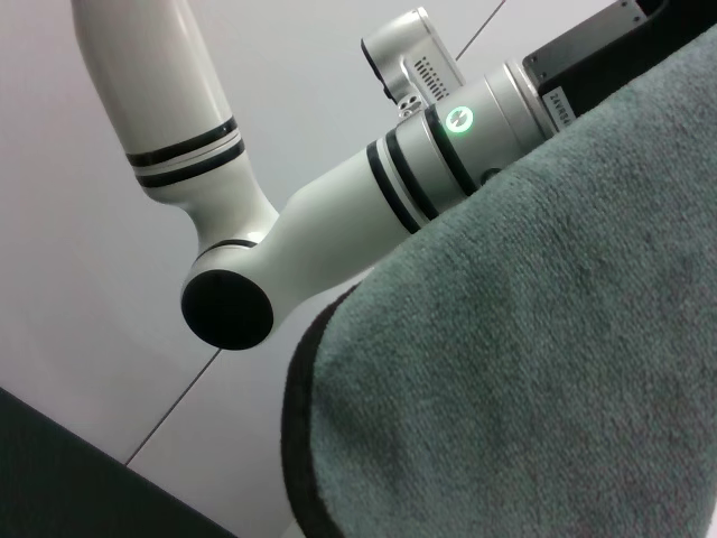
Estimate the distance from the camera to pixel (3, 313). Reply in plain English.
As far as I can tell, pixel (3, 313) is 0.630 meters from the camera.

Of pixel (255, 383) and pixel (73, 515), which has the smaller depth? Reply in plain English.
Out of pixel (255, 383) and pixel (73, 515), closest to the camera is pixel (73, 515).

How far back from the lens is pixel (159, 277)? Reply in plain English.
Pixel (159, 277) is at a depth of 0.665 meters.

Pixel (477, 73) or pixel (42, 450), which one's closer? Reply in plain English.
Of pixel (42, 450) and pixel (477, 73), the one in front from the camera's view is pixel (42, 450).

I want to know how far pixel (255, 383) is from pixel (159, 277). Reply in plain English.
distance from pixel (255, 383) to pixel (159, 277) is roughly 0.149 meters

